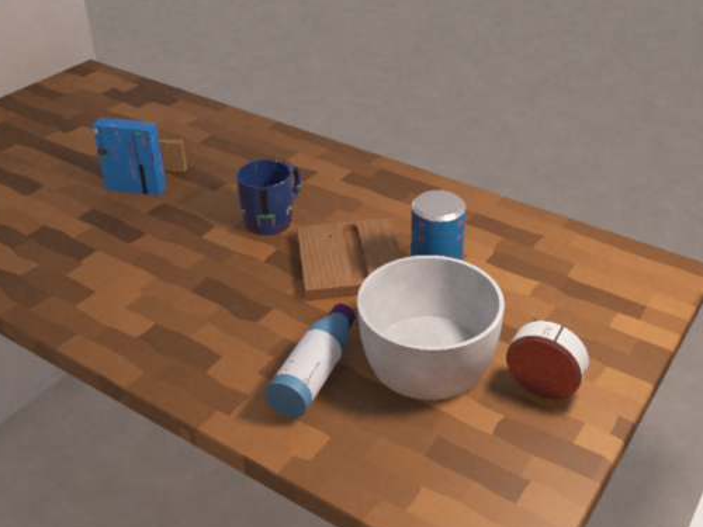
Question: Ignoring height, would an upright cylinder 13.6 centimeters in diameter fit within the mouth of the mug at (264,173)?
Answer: No

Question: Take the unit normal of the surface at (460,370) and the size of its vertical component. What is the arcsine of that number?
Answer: 7 degrees

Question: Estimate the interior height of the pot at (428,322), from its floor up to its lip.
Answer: 8.0 centimeters

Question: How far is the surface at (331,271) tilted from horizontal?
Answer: 0 degrees

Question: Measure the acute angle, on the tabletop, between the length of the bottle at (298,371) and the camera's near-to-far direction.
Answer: 25 degrees

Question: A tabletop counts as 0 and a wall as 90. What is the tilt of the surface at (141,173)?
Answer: 90 degrees

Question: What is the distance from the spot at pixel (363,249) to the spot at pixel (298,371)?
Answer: 26.7 centimeters

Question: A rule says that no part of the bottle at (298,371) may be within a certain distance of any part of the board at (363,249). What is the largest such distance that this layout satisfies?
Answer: 5.2 centimeters

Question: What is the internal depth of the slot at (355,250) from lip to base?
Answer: 1.2 centimeters

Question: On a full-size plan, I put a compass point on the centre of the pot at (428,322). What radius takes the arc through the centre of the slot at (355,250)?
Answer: 20.5 centimeters

